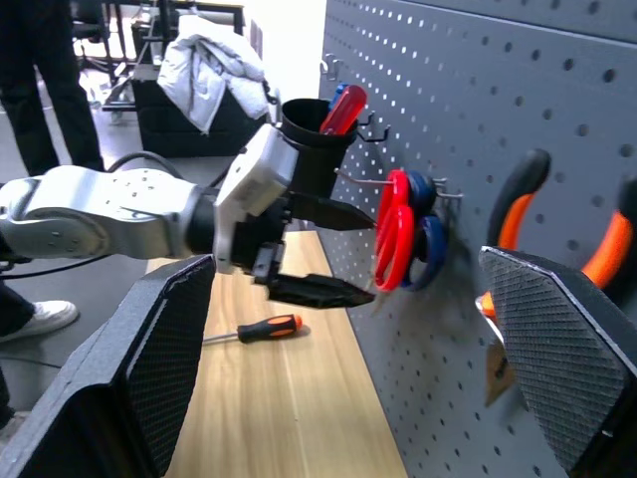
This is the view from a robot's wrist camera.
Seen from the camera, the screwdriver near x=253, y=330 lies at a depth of 0.509m.
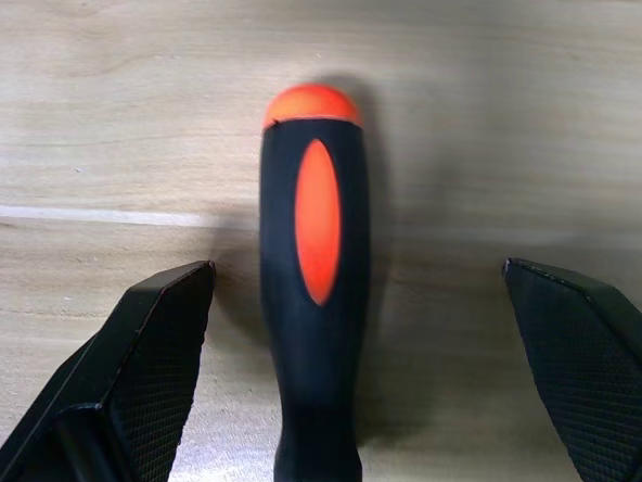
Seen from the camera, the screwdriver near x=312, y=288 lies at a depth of 0.089m.
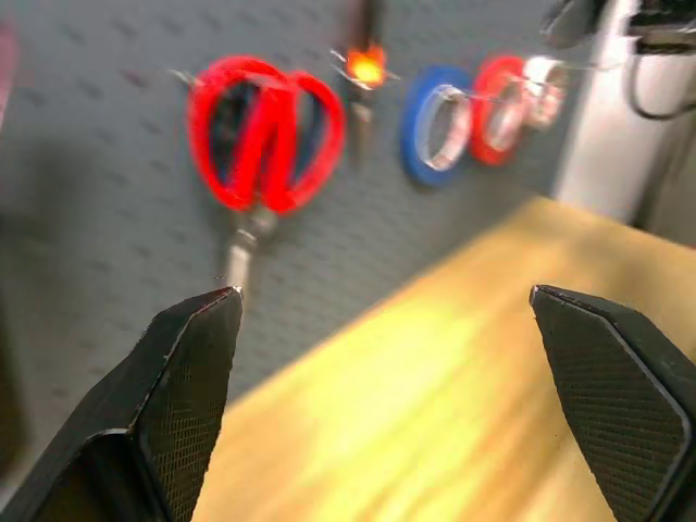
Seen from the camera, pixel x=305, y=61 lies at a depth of 0.292m.
